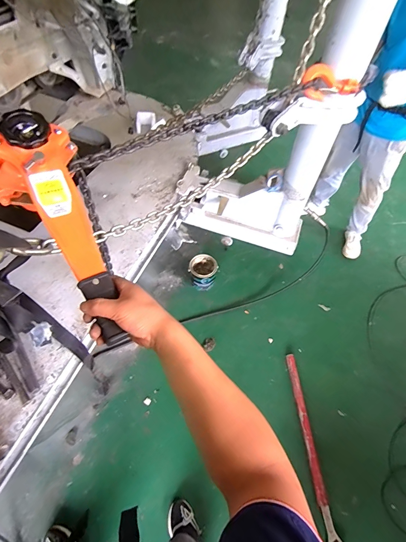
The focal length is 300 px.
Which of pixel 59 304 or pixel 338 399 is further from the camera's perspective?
pixel 338 399

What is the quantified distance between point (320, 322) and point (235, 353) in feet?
1.710

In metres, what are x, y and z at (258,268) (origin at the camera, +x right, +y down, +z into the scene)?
(0.351, -0.018, 1.908)

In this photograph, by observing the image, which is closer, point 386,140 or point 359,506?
point 359,506

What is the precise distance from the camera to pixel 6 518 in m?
1.174

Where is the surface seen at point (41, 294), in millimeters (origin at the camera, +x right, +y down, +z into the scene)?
(-619, 91, 1147)

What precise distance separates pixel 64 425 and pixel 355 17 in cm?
182.8

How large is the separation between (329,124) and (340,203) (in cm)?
126.7

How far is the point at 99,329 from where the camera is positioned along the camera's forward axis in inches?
17.63

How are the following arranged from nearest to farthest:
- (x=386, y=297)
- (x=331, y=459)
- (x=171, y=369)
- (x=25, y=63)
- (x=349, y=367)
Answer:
1. (x=171, y=369)
2. (x=25, y=63)
3. (x=331, y=459)
4. (x=349, y=367)
5. (x=386, y=297)

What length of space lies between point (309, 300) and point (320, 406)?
56.8 centimetres

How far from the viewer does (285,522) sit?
0.269 m

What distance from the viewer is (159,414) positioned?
55.60 inches

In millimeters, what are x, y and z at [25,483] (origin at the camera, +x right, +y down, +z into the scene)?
(-739, 883, 1246)

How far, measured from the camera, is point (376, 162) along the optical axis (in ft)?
5.057

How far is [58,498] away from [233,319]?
1.111 m

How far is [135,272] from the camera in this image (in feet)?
4.335

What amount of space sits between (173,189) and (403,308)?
1.500 metres

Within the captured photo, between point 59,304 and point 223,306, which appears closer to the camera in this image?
point 59,304

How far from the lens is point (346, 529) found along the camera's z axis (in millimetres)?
1224

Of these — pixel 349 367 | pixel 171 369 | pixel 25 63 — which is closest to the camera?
pixel 171 369

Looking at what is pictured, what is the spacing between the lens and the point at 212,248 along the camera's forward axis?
6.516 feet

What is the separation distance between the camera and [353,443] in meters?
1.379
